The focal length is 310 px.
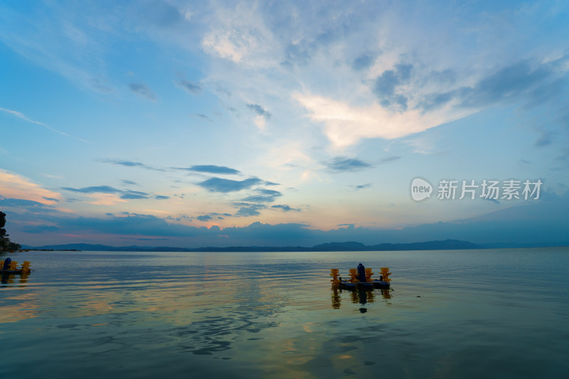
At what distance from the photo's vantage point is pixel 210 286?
144 feet

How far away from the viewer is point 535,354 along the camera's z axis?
1498 cm

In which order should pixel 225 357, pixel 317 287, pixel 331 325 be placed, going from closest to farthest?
pixel 225 357
pixel 331 325
pixel 317 287

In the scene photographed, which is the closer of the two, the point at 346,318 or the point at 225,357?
the point at 225,357

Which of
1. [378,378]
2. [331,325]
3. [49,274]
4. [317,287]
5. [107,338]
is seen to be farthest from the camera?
[49,274]

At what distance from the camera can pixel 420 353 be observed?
15.0m

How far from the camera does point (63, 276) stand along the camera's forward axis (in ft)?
188

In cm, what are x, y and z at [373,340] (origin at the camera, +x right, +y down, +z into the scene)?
(478, 811, 1683)

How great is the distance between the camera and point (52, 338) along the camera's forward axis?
17.4 m

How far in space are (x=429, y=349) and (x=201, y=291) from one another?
94.6ft

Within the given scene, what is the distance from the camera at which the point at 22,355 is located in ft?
47.9

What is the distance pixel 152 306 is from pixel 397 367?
21.4m

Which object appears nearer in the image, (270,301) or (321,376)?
(321,376)

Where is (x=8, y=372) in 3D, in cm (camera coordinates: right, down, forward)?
(-1115, 741, 1269)

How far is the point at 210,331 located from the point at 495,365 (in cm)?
1445

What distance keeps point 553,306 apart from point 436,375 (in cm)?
2243

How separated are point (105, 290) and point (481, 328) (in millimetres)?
38457

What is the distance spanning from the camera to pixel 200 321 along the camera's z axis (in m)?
21.4

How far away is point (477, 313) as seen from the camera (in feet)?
78.4

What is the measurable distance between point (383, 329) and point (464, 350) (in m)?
4.81

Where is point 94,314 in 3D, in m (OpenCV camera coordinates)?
(-14.17, 9.36, 23.50)

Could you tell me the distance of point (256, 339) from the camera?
17.1 meters

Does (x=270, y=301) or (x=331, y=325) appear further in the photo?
(x=270, y=301)
